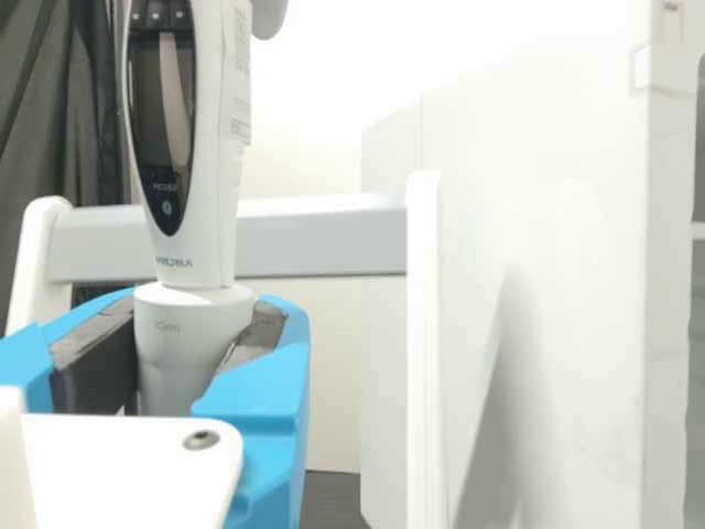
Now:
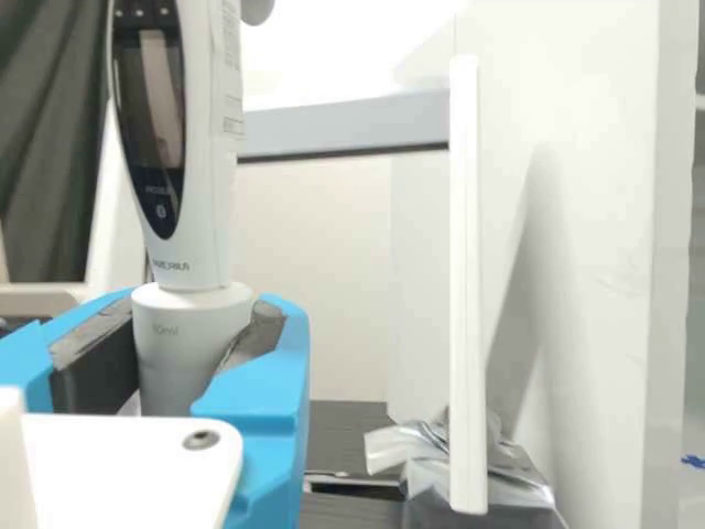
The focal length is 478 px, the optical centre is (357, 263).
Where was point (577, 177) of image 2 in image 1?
[555, 317]
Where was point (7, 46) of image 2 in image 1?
out of view
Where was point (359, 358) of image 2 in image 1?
[341, 406]
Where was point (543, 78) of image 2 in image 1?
[516, 191]
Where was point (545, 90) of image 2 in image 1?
[518, 205]
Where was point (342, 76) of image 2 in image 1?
[321, 113]
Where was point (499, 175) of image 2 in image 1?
[470, 285]
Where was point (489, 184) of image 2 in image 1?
[460, 292]
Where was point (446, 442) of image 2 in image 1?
out of view
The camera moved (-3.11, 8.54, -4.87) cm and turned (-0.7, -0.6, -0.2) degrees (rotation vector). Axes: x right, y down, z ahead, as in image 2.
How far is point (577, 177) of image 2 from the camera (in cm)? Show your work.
Match in image 1: (555, 317)
Lens distortion: small
Without the rotation = (555, 317) rotated by (0.7, 0.6, 0.2) degrees = (560, 312)
Disparity in y = 312 - 177 = 135 px
Pixels from centre = 312 - 263 = 49 px
Depth = (focal length × move down - pixels from centre × move ahead) / disparity = (478 × 8.54 - 49 × (-4.87)) / 135 = (4082.12 - (-238.63)) / 135 = 4320.75 / 135 = 32.0 cm
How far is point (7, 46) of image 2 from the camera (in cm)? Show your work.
Match in image 1: out of view, so can't triangulate
Depth by eye ≈ 93.1 cm
